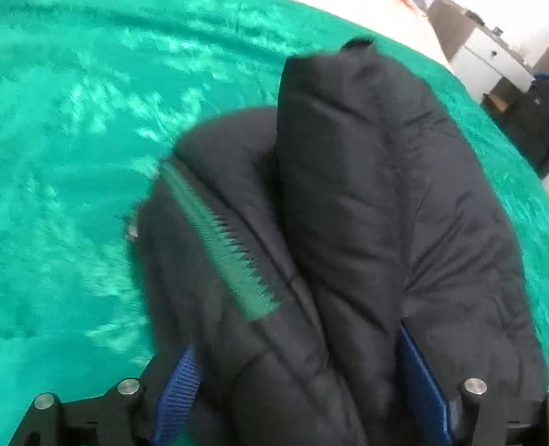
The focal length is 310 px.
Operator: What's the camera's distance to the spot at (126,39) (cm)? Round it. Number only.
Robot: 34
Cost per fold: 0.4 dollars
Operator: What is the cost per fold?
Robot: The cost per fold is 0.4 dollars.
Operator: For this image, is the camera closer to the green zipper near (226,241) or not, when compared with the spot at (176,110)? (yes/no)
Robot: yes
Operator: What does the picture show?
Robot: A dark, puffy garment with a green strip lies bunched up on a shiny green cloth, with gripper parts at the bottom edge.
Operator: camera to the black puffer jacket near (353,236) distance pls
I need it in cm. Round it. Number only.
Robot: 13
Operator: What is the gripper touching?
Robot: A dark padded garment
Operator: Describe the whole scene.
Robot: A dark padded garment is bunched up on a shiny green fabric surface, with black and blue gripper parts at the bottom of the view. In the blurry background at the top right there is something pale pink and what looks like light-coloured furniture.
